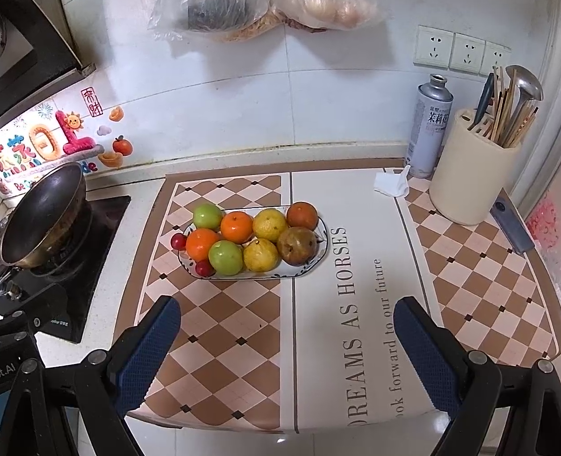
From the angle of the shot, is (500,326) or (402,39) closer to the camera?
(500,326)

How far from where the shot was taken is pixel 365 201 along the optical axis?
0.56 metres

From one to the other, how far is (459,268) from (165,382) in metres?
0.55

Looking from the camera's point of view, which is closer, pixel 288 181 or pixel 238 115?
pixel 238 115

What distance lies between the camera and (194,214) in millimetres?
499

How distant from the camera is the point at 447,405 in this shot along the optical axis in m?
0.06

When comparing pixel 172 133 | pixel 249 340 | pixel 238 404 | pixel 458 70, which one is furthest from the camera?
pixel 172 133

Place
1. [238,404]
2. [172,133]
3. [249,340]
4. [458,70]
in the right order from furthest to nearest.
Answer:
[172,133], [458,70], [249,340], [238,404]

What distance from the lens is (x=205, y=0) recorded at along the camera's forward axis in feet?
0.92

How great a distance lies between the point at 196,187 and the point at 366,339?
498 mm

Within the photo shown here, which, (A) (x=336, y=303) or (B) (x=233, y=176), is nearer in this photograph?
(A) (x=336, y=303)

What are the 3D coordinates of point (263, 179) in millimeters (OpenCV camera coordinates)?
(-40, -112, 630)

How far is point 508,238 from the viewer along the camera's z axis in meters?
0.45

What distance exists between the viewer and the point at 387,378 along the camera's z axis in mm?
339

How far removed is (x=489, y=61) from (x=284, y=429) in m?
0.81

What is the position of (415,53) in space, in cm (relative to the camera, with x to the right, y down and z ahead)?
(27.2, -35.2, 42.6)

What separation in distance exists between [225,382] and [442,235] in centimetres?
47.4

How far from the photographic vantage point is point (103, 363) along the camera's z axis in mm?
69

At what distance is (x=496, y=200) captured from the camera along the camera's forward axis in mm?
510

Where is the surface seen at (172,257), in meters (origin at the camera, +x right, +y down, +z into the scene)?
(-0.215, 0.058, 0.516)

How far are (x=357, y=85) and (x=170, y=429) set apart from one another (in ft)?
4.54

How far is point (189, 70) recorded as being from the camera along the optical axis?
0.47 m

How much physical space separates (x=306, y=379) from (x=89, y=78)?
2.405 ft
